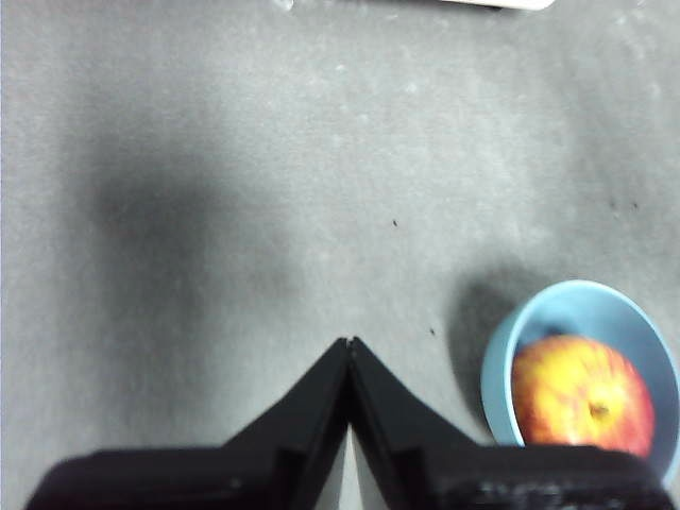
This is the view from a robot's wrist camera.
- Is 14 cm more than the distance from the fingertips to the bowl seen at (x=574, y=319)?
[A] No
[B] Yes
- [A] No
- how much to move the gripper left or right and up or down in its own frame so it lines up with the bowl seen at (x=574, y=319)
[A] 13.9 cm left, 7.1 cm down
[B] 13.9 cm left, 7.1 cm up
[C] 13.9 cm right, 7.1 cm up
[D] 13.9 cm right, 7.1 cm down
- [D] 13.9 cm right, 7.1 cm down
